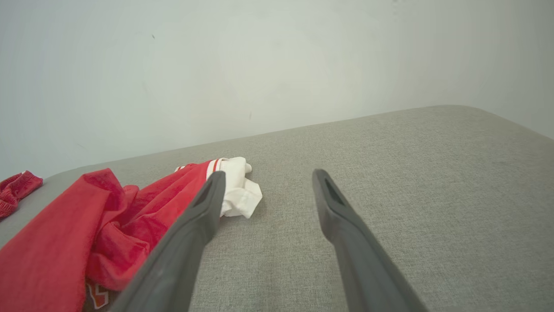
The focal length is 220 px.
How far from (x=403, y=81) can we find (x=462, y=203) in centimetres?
45.9

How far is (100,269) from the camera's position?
17.2 centimetres

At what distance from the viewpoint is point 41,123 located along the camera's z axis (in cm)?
67.0

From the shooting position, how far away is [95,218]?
7.55 inches

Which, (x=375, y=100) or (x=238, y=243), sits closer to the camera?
(x=238, y=243)

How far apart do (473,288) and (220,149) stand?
39.4 cm

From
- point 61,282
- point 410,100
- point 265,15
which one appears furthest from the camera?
point 410,100

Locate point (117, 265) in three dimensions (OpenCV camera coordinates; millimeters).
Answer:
(-138, 95, 177)

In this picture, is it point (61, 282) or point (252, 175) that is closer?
point (61, 282)

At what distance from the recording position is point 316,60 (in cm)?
55.8

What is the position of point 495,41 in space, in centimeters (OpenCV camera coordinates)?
(52.6, -27.8, 50.9)

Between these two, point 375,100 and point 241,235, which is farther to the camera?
point 375,100

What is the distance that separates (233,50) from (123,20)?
0.280 meters

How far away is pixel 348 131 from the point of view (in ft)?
1.292

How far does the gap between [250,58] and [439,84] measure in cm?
49.1

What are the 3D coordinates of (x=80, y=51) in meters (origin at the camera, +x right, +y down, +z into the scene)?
(-0.523, -0.280, 0.573)

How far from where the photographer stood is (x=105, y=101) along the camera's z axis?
0.632m

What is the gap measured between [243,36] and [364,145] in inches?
16.10

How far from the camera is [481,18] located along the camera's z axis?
492mm

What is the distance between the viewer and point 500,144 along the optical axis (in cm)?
27.6

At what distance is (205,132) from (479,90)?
760 mm

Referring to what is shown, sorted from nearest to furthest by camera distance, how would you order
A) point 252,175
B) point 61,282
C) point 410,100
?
1. point 61,282
2. point 252,175
3. point 410,100

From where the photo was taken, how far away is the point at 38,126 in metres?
0.675
